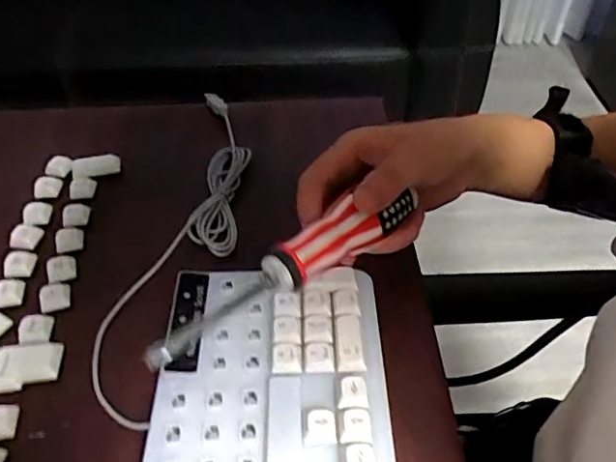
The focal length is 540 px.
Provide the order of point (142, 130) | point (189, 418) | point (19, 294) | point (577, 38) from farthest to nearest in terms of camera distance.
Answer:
point (577, 38)
point (142, 130)
point (19, 294)
point (189, 418)

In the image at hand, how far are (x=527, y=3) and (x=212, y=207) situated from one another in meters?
1.91

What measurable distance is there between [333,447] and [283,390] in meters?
0.04

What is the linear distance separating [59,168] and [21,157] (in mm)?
137

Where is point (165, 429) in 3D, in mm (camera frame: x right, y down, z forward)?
(-74, 104, 290)

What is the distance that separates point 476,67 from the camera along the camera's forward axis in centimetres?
129.5

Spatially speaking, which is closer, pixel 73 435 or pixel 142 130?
pixel 73 435

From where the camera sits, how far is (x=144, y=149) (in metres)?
0.59

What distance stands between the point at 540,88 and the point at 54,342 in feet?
7.27

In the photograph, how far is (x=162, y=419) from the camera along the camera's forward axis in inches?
11.58

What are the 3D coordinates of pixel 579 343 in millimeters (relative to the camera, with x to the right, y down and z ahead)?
(295, 122, 572)

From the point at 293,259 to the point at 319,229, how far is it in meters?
0.03

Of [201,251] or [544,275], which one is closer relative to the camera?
[201,251]

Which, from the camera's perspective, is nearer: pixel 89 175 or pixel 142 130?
pixel 89 175

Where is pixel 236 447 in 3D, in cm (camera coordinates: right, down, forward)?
(-3.7, 11.2, 28.4)

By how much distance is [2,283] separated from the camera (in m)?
0.37

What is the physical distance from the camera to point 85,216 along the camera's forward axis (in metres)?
0.41

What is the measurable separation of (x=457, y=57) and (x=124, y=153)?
88.9cm

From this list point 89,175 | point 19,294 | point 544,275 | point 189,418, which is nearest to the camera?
point 189,418

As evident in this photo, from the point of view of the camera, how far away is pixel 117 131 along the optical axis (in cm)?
56.3

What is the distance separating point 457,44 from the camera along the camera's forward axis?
1.21 metres

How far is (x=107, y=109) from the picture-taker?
20.36 inches

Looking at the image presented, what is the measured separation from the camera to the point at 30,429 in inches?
12.30
